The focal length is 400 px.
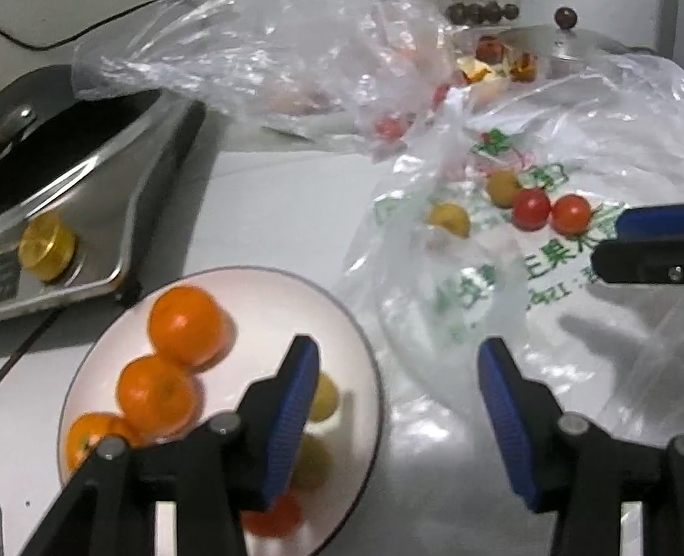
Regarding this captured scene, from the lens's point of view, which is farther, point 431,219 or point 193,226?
point 193,226

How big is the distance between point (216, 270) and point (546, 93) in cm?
26.7

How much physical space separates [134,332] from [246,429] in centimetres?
17.4

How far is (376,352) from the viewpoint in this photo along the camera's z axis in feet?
0.68

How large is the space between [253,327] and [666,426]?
226 mm

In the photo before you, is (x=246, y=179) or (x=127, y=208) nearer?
(x=127, y=208)

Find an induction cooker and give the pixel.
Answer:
(64,211)

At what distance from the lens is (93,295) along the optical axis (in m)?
0.20

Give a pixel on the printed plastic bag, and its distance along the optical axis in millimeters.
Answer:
[627, 348], 172 millimeters

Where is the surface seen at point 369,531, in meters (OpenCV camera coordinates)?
(0.008, 0.107, 0.144)

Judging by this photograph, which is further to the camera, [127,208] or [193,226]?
[193,226]

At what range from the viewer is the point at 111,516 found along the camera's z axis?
0.182 feet

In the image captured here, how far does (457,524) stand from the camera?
137mm

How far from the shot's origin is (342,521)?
125 mm

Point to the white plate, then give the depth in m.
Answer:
[362, 368], 0.174 m

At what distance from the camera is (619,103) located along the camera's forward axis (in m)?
0.23

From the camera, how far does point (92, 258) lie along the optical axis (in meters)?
0.21

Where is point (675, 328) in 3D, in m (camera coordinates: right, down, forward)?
(0.187, 0.034, 0.169)

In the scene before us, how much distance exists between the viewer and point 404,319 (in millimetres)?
218

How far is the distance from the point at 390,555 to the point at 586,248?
0.711 ft
